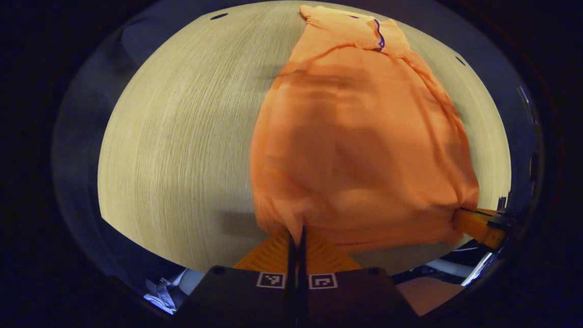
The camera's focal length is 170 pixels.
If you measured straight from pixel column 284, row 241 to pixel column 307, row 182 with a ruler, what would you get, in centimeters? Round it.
around 6 centimeters
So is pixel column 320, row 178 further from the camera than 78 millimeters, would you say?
yes
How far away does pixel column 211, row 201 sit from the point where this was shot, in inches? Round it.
around 6 inches
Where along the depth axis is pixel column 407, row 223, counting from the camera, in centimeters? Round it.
around 13 centimeters
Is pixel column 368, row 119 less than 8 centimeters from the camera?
no
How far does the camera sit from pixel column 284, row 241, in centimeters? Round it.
around 11 centimeters
